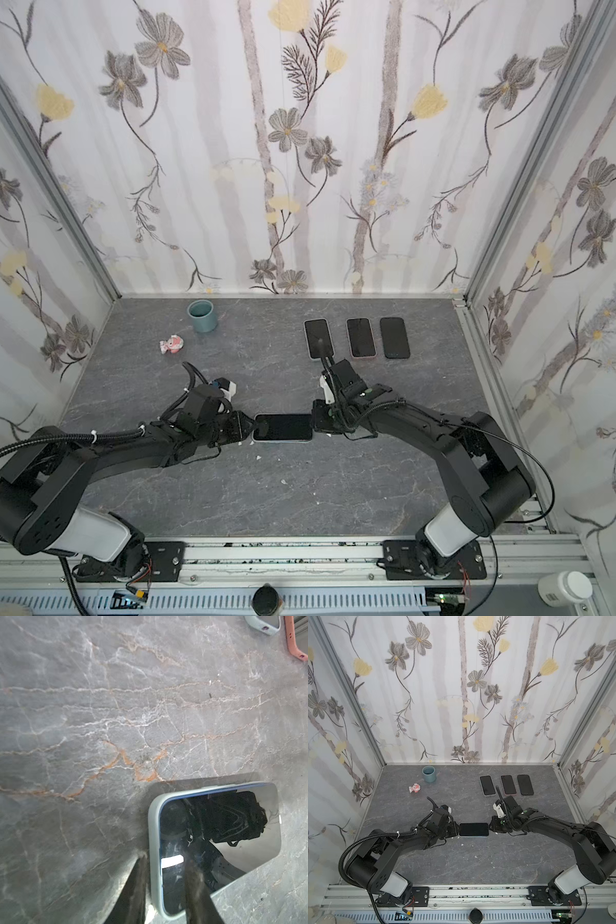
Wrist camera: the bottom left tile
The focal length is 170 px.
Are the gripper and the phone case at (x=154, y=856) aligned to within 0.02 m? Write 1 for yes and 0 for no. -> 1
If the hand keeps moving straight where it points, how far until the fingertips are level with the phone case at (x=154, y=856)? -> 0.012 m
